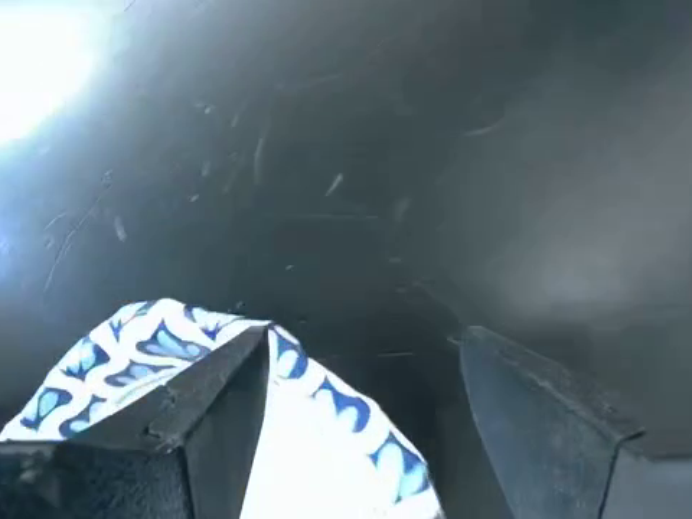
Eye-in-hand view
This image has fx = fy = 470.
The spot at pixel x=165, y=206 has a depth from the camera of 21.7 cm.
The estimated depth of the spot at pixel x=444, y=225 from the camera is 19.3 cm.
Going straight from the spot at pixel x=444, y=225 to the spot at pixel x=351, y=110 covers 6.4 cm.
